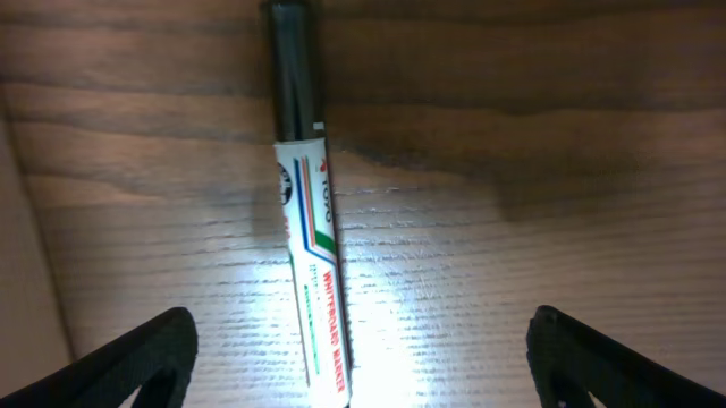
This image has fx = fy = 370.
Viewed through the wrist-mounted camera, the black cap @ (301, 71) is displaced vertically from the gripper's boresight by 6.1cm up.
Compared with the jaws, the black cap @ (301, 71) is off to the left.
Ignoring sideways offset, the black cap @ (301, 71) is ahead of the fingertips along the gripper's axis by 4.3cm.
